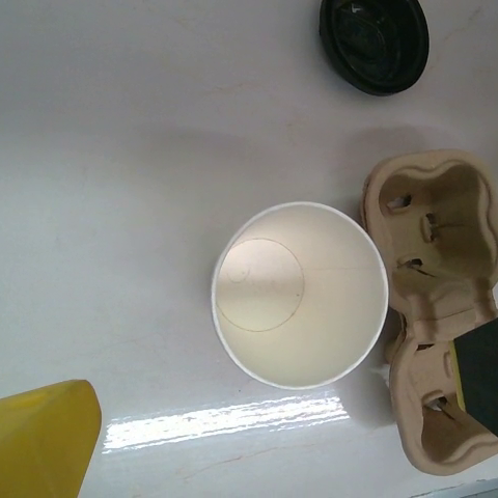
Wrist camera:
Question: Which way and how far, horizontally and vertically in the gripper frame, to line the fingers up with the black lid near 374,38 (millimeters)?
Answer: 55 mm right, 82 mm up

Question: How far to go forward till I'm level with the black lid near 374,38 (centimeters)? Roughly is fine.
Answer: 27 cm

